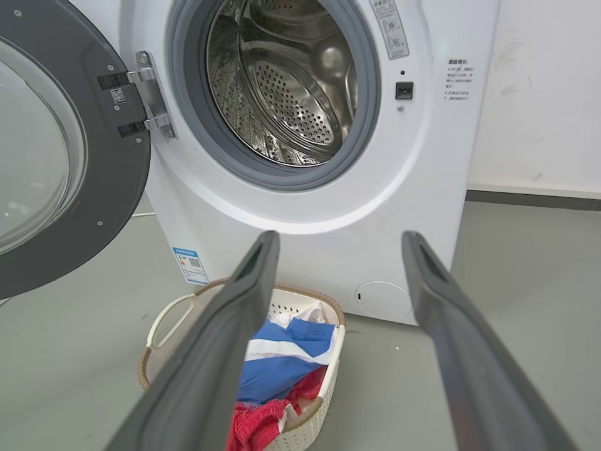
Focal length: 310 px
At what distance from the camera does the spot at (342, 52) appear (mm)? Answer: 739mm
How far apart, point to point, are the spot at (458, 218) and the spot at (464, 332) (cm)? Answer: 43.0cm
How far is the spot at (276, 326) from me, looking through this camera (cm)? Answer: 58.8cm
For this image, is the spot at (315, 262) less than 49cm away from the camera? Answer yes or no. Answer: No
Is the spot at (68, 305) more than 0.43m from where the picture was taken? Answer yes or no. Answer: Yes
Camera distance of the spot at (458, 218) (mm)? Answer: 448mm
